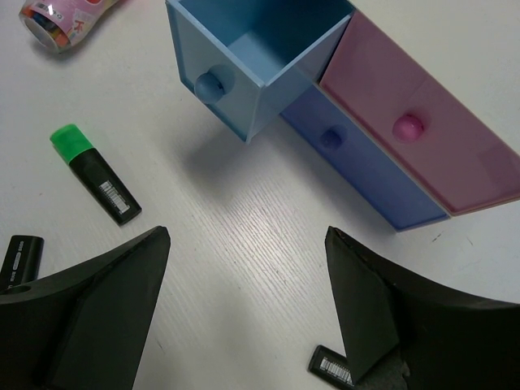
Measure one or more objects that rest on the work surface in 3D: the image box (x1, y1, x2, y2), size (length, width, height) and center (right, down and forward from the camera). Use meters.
black marker: [50, 124, 141, 225]; [0.105, 0.027, 0.016]; [-0.149, -0.018, 0.290] m

